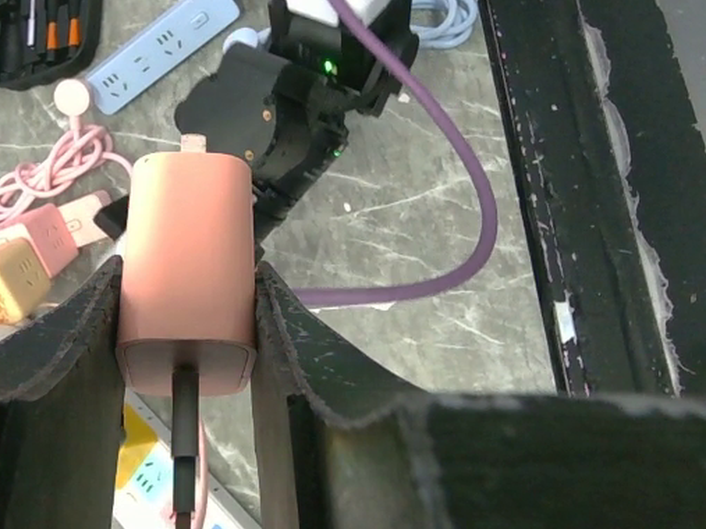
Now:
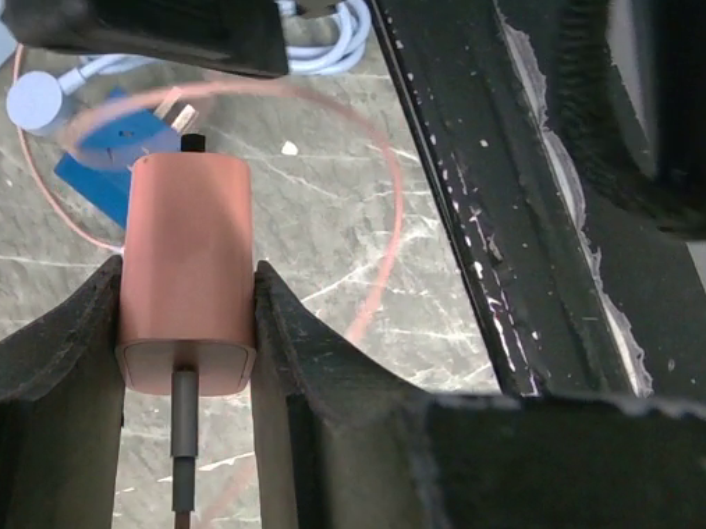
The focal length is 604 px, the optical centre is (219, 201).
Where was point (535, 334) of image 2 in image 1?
[574, 255]
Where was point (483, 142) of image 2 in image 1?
[554, 107]
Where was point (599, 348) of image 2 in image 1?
[629, 276]
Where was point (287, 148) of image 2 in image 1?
[402, 97]
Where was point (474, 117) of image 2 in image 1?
[549, 88]
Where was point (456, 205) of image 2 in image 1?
[523, 150]
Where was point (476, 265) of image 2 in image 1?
[533, 196]
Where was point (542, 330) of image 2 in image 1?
[580, 253]
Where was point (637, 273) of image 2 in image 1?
[671, 219]
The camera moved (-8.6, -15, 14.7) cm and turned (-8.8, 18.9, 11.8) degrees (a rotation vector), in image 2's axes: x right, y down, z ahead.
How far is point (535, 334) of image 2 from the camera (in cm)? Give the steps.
In image 1: (574, 255)
Lens distortion: small
Corrected for the turn = (574, 255) rotated by (8.8, -18.9, -11.8) degrees = (339, 115)
Disparity in y = 115 − 334 = -219 px
Pixels from centre = 115 − 201 = -86 px
Depth = (focal length × move down − pixels from centre × move ahead) ÷ disparity = (604 × (-15) − (-86) × 14.7) ÷ (-219) = (-9060 − (-1264.2)) ÷ (-219) = -7795.8 ÷ (-219) = 35.6 cm
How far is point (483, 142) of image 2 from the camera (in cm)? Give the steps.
In image 1: (554, 107)
Lens distortion: small
Corrected for the turn = (554, 107) rotated by (8.8, -18.9, -11.8) degrees = (303, -19)
Disparity in x = 303 − 483 = -180 px
Pixels from centre = 303 − 219 = 84 px
Depth = (focal length × move right − pixels from centre × move ahead) ÷ disparity = (604 × (-8.6) − 84 × 14.7) ÷ (-180) = (-5194.4 − 1234.8) ÷ (-180) = -6429.2 ÷ (-180) = 35.7 cm
